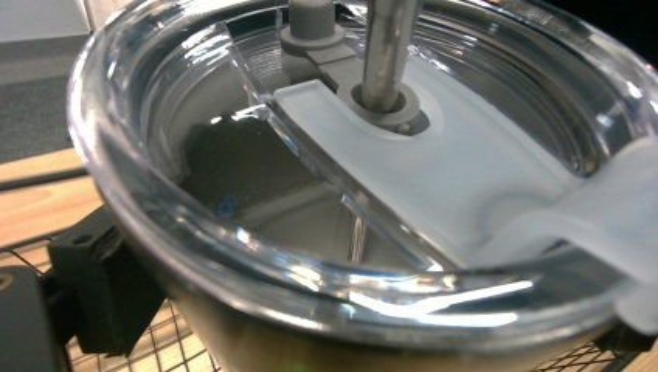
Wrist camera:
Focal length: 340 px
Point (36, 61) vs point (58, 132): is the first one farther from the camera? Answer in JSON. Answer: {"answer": true}
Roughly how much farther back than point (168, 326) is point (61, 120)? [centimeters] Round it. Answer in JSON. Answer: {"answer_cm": 88}
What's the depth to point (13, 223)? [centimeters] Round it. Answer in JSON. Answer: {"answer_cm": 24}
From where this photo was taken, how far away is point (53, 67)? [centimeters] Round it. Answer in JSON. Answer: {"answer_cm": 121}
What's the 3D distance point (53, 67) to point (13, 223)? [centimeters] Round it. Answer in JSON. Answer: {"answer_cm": 133}
